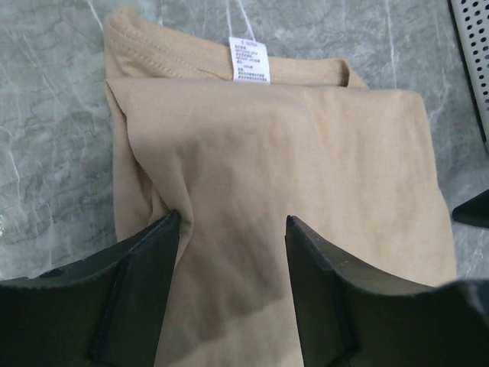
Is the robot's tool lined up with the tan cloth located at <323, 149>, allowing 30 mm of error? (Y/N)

N

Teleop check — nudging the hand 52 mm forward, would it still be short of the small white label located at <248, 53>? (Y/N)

Y

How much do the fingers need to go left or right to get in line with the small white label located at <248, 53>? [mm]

Right: 8 mm

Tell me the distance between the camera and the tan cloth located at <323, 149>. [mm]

199 mm

